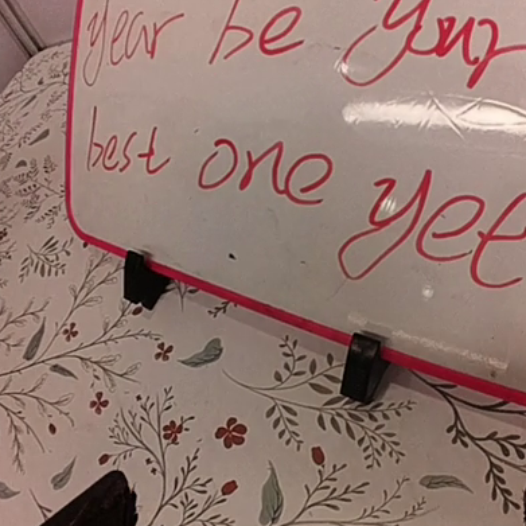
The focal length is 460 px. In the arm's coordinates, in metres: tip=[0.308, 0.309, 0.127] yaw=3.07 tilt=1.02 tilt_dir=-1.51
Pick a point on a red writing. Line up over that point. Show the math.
Red writing: pixel (409, 20)
Going straight down, the gripper lands at: (383, 508)
Offset right in the image ≈ 0.038 m
Offset up in the image ≈ 0.163 m
Image right, in the arm's axes = (cos(yaw), sin(yaw)) = (cos(3.07), sin(3.07)) = (-0.997, 0.072)
Image up, in the arm's axes = (-sin(yaw), cos(yaw)) = (-0.072, -0.997)
Move = offset right × image right + offset up × image up = 0.038 × (-0.997, 0.072) + 0.163 × (-0.072, -0.997) = (-0.050, -0.160) m
Goal = tip + move = (0.308, 0.309) + (-0.050, -0.160) = (0.258, 0.149) m
Distance to move = √((-0.050)² + (-0.160)²) = 0.168 m
Lined up to begin with (within 0.02 m)? 0.168 ≥ 0.02, so no
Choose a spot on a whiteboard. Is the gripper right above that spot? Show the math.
Whiteboard: pixel (412, 145)
Going straight down, the gripper lands at: (383, 508)
Offset right in the image ≈ 0.031 m
Offset up in the image ≈ 0.129 m
Image right, in the arm's axes = (cos(yaw), sin(yaw)) = (cos(3.07), sin(3.07)) = (-0.997, 0.072)
Image up, in the arm's axes = (-sin(yaw), cos(yaw)) = (-0.072, -0.997)
Move = offset right × image right + offset up × image up = 0.031 × (-0.997, 0.072) + 0.129 × (-0.072, -0.997) = (-0.040, -0.126) m
Goal = tip + move = (0.308, 0.309) + (-0.040, -0.126) = (0.268, 0.183) m
Distance to move = √((-0.040)² + (-0.126)²) = 0.132 m
Lined up (within 0.02 m)? 0.132 ≥ 0.02, so no
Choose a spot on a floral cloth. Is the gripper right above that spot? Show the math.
Floral cloth: pixel (35, 384)
Going straight down, the gripper lands at: (383, 508)
Offset right in the image ≈ -0.232 m
Offset up in the image ≈ 0.070 m
Image right, in the arm's axes = (cos(yaw), sin(yaw)) = (cos(3.07), sin(3.07)) = (-0.997, 0.072)
Image up, in the arm's axes = (-sin(yaw), cos(yaw)) = (-0.072, -0.997)
Move = offset right × image right + offset up × image up = -0.232 × (-0.997, 0.072) + 0.070 × (-0.072, -0.997) = (0.226, -0.086) m
Goal = tip + move = (0.308, 0.309) + (0.226, -0.086) = (0.534, 0.223) m
Distance to move = √(0.226² + (-0.086)²) = 0.242 m
Lined up (within 0.02 m)? 0.242 ≥ 0.02, so no
